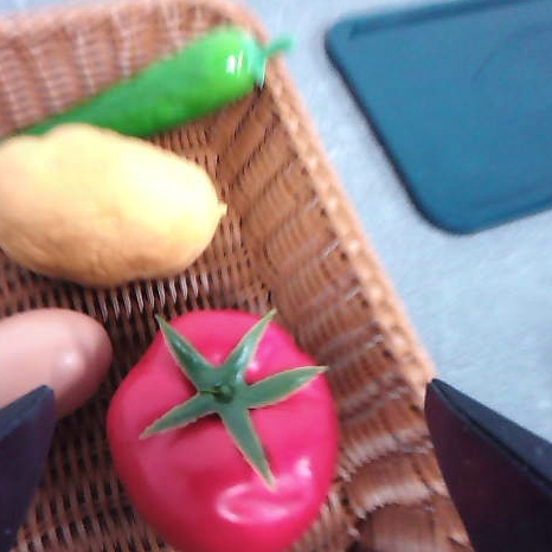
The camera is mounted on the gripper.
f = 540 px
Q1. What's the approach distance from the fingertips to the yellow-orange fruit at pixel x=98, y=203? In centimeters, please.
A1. That'd be 9.4 centimeters.

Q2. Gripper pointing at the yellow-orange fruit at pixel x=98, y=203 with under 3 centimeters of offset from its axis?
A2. no

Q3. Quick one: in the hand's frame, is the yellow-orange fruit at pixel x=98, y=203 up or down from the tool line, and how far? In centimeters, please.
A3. The TCP, moving up or down in the gripper's frame to center on the yellow-orange fruit at pixel x=98, y=203, needs to go 2.3 centimeters up.

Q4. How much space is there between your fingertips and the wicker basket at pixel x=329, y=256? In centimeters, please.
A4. Distance is 10.9 centimeters.

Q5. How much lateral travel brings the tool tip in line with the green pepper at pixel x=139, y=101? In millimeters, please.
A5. Roughly 48 millimeters to the left for the green pepper at pixel x=139, y=101.

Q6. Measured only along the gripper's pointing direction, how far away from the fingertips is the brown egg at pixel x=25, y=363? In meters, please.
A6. I'd say 0.065 meters.

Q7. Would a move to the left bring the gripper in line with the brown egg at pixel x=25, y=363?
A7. yes

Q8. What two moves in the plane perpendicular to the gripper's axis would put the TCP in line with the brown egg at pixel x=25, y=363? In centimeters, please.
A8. To line the gripper up with the brown egg at pixel x=25, y=363 in its own frame, it should move 7.9 centimeters to the left and 2.9 centimeters down.

